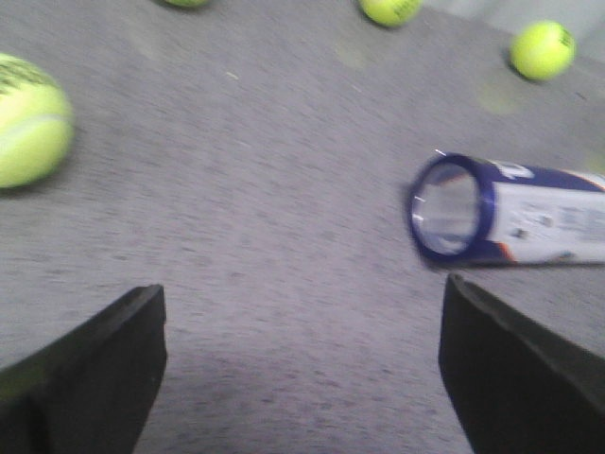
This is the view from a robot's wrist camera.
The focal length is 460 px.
What's the z-distance of the surface at (209, 361) from the camera?
[1] 0.24 metres
[2] 0.12 metres
[3] 0.17 metres
[1] 0.24 metres
Is the surface at (326, 104) farther from the camera than the surface at (570, 202)?
[1] No
[2] Yes
[2] Yes
What's the depth of the surface at (148, 228) in this frame?
[1] 0.27 metres
[2] 0.41 metres
[1] 0.27 metres
Is the surface at (198, 385) set back farther from the camera than the surface at (574, 157)?
[1] Yes
[2] No
[2] No
The surface at (590, 165) is less than 0.28 metres from camera, true?
[1] Yes
[2] No
[2] No
Straight-line distance, the surface at (198, 385) to the surface at (574, 157)?
[1] 0.71 metres
[2] 0.47 metres
[2] 0.47 metres
